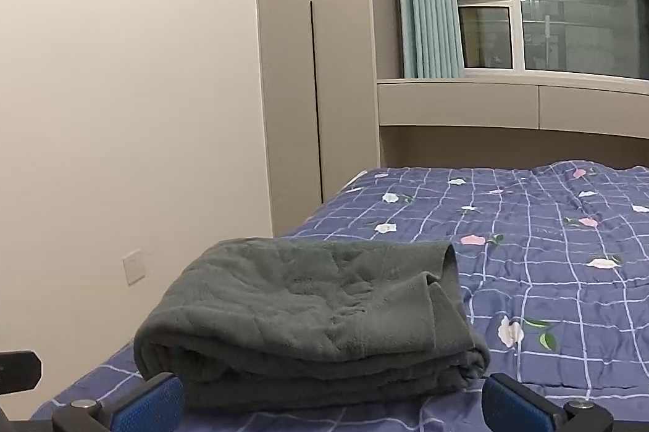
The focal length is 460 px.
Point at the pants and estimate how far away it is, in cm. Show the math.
Pixel: (309, 329)
Endpoints: (138, 329), (465, 316)
Apparent size = √((465 − 138)² + (329 − 316)²) = 327 px
Real size ≈ 24.1 cm
Distance = focal length × real size ÷ apparent size = 460 × 24.1 ÷ 327 = 33.9 cm
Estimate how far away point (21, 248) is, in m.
0.98
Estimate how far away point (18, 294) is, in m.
0.98
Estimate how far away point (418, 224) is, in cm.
84.1
